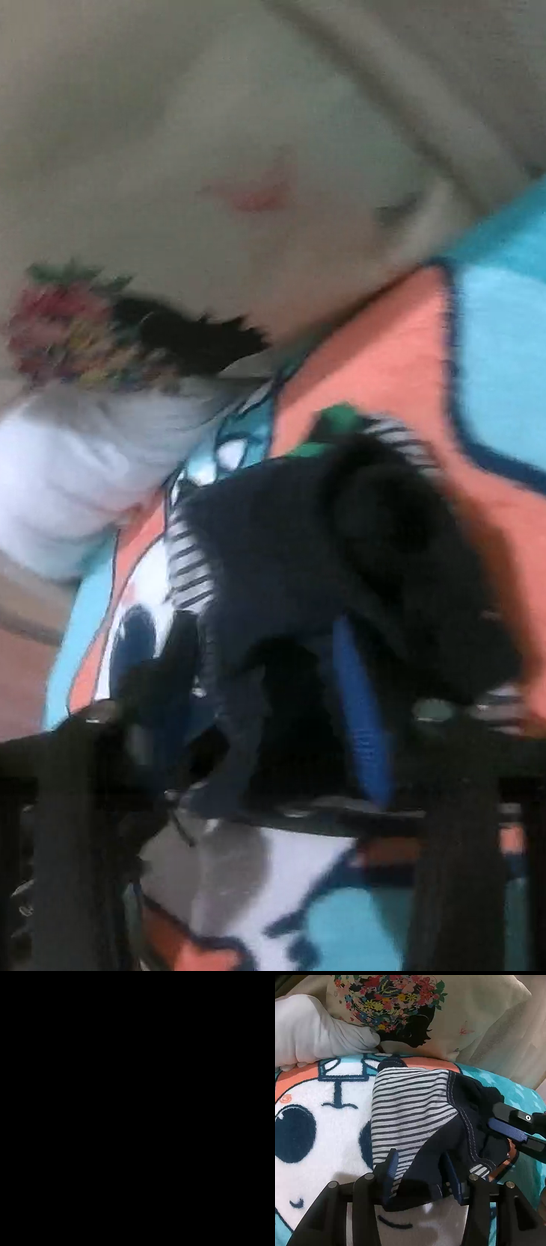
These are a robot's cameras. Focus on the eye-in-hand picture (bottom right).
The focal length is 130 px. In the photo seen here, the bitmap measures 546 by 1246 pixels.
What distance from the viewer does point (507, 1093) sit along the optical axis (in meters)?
0.269

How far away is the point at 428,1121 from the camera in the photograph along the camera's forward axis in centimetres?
11.7

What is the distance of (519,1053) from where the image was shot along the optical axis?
0.899 ft

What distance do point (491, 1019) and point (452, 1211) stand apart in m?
0.322

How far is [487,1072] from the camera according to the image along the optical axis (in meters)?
0.308

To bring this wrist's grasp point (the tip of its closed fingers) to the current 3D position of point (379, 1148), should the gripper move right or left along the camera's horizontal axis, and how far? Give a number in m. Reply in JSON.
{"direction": "left", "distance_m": 0.041}

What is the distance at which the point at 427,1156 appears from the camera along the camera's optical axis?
105 millimetres

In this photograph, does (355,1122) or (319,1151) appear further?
(355,1122)

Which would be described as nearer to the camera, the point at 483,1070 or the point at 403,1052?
the point at 403,1052

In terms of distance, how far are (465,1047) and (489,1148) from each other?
0.859 feet

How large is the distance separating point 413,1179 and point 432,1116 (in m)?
0.059

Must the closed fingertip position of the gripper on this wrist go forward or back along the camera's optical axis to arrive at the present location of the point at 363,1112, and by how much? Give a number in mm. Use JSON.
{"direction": "forward", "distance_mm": 28}

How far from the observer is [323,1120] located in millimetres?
136

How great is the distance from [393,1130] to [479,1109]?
10.0 centimetres

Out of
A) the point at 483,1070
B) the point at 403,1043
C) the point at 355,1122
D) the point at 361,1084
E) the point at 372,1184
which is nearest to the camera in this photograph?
the point at 372,1184

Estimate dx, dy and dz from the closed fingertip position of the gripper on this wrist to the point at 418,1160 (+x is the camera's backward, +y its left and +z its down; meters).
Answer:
(0.023, 0.004, 0.000)

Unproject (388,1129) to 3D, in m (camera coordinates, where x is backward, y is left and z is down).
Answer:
(-0.124, 0.022, 0.018)

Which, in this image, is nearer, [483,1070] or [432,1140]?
[432,1140]

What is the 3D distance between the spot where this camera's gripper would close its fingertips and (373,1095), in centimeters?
8.2

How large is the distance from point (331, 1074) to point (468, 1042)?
289mm

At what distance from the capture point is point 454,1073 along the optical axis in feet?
0.455

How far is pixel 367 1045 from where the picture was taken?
0.721 feet

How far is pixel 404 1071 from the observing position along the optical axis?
14.9 cm

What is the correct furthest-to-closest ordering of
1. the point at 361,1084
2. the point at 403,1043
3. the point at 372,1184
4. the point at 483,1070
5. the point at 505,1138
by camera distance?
the point at 483,1070
the point at 403,1043
the point at 361,1084
the point at 505,1138
the point at 372,1184

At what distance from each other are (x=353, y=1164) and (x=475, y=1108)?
5.66 inches

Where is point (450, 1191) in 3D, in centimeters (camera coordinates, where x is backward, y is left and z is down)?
(-8.3, -3.0, 6.4)

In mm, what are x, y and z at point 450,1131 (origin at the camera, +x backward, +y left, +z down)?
(-109, -36, 19)
